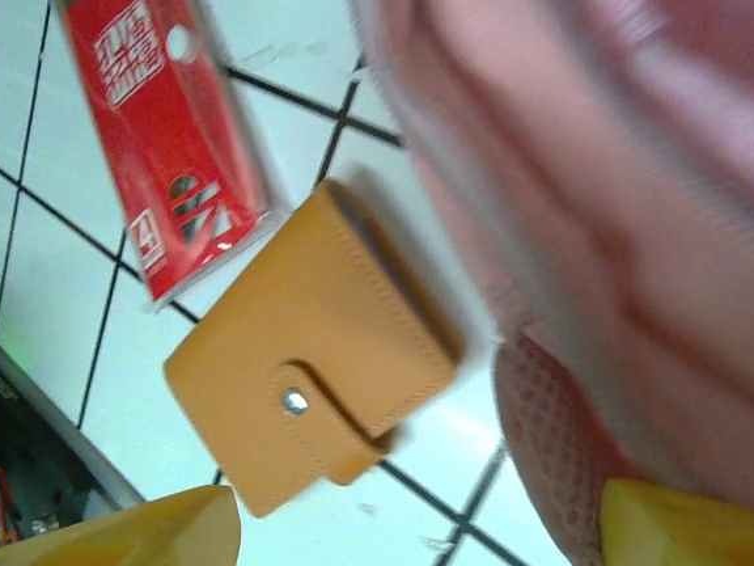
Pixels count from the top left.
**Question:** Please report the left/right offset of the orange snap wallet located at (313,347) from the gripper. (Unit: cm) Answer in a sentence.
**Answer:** Taken left-right from the claw, the orange snap wallet located at (313,347) is located 3.2 cm to the left.

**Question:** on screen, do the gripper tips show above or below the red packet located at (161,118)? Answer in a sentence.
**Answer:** The gripper tips appear below the red packet located at (161,118) in the photo.

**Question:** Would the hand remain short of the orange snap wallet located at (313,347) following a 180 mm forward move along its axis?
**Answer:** No.

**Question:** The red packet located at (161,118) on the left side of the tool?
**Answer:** Yes.

